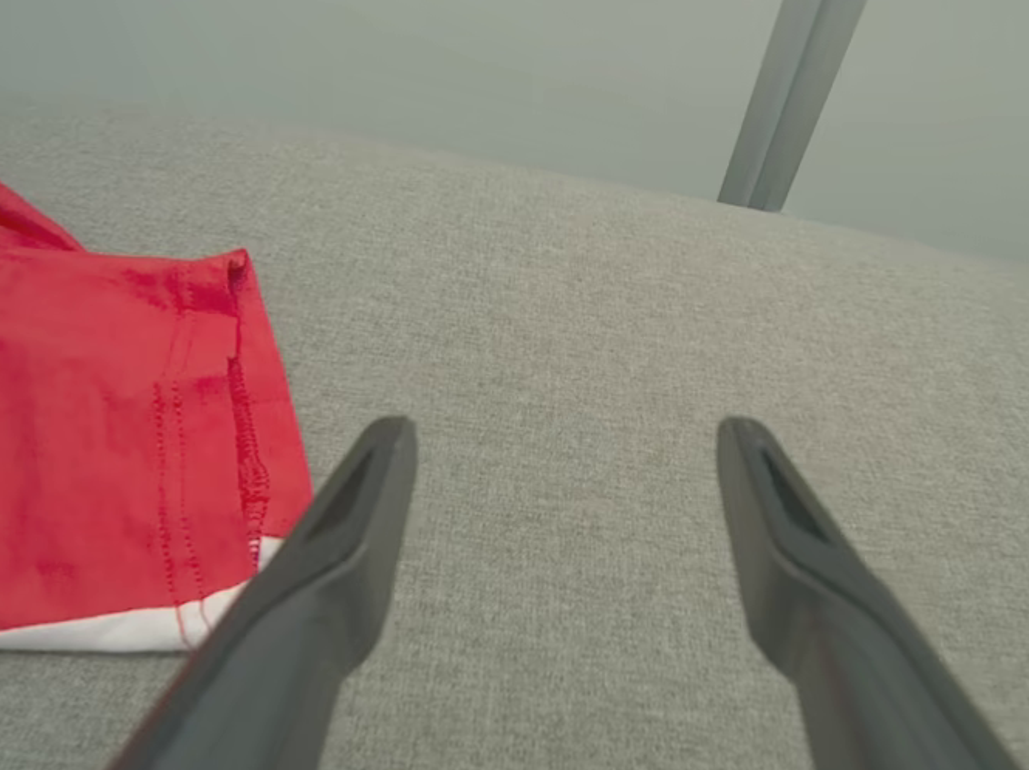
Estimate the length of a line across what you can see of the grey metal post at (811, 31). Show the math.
Physical size: about 6.5 cm
Edge pixels: (777, 19), (847, 45)
Size in the image = sqrt((847 - 777)^2 + (45 - 19)^2) = 75 px
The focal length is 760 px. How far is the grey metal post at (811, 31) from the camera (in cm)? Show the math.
Distance = focal length * physical size / size in the image = 760 * 6.5 / 75 = 65.9 cm
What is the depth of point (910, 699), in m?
0.065
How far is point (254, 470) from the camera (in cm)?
18.7
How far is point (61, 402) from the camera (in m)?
0.190
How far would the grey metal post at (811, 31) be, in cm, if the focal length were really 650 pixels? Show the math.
Distance = focal length * physical size / size in the image = 650 * 6.5 / 75 = 56.3 cm
